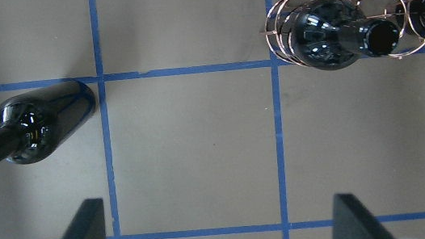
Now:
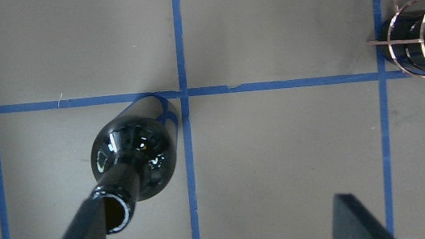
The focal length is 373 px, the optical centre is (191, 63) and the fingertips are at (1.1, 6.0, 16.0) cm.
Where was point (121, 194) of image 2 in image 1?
out of view
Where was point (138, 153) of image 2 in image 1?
[23, 124]
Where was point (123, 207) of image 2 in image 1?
out of view
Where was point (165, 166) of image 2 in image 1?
[48, 136]
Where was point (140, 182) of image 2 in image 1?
[19, 145]
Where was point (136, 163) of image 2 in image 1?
[20, 132]
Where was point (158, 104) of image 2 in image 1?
[71, 87]
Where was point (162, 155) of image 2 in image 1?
[46, 127]
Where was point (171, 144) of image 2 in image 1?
[59, 119]
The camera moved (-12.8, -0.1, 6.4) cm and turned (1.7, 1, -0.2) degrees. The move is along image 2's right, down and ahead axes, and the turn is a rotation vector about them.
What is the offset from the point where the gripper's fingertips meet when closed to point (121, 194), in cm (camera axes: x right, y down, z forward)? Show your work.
Match in image 1: out of view, so can't triangulate
Estimated depth: about 22.0 cm
Right of the camera = (x - centre x) * depth / focal length = (121 - 191) * 22.0 / 373 = -4.1 cm
Down from the camera = (y - centre y) * depth / focal length = (194 - 63) * 22.0 / 373 = 7.7 cm
Offset = (right, down, depth) - fingertips = (-4.1, 7.7, 22.0) - (1.1, 6.0, 16.0) = (-5.2, 1.7, 6.0) cm
Would the fingertips close on that exact spot? no
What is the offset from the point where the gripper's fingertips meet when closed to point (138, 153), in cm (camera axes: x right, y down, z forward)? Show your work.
Match in image 1: (23, 124)
Lens distortion: small
Without the rotation = (23, 124) rotated by (-1.7, -1, 0.2) degrees = (14, 135)
Parallax in x = 14 - 138 = -124 px
Pixels from centre = 14 - 191 = -177 px
Depth = (focal length * move right - pixels from centre * move ahead) / parallax = (373 * (-12.8) - (-177) * 6.4) / (-124) = (-4774.4 - (-1132.8)) / (-124) = -3641.6 / (-124) = 29.4 cm
Right of the camera = (x - centre x) * depth / focal length = (138 - 191) * 29.4 / 373 = -4.2 cm
Down from the camera = (y - centre y) * depth / focal length = (153 - 63) * 29.4 / 373 = 7.1 cm
Offset = (right, down, depth) - fingertips = (-4.2, 7.1, 29.4) - (1.1, 6.0, 16.0) = (-5.3, 1.1, 13.4) cm
Would the fingertips close on that exact spot? no
